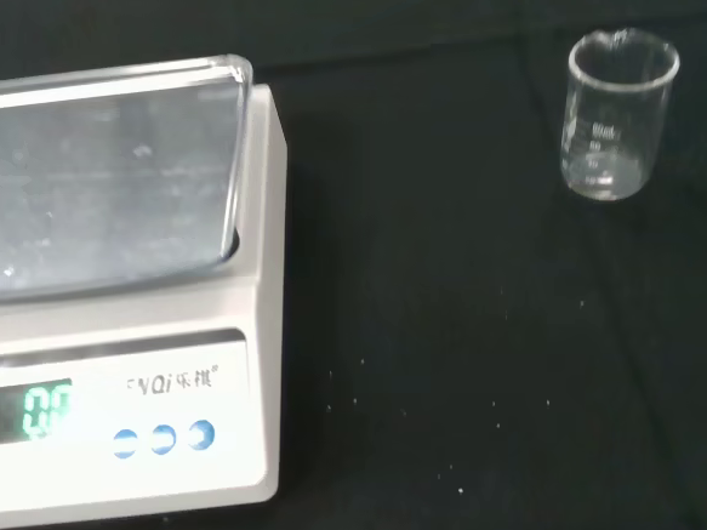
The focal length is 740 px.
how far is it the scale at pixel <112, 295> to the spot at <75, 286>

roughly 1.6 cm

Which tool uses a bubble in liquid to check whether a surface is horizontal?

A spirit level

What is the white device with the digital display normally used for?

It is normally used for weighing things.

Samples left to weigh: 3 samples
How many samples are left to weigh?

There are 3 samples left to weigh.

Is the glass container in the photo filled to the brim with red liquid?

No, it isn't.

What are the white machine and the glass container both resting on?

They are both resting on a black surface.

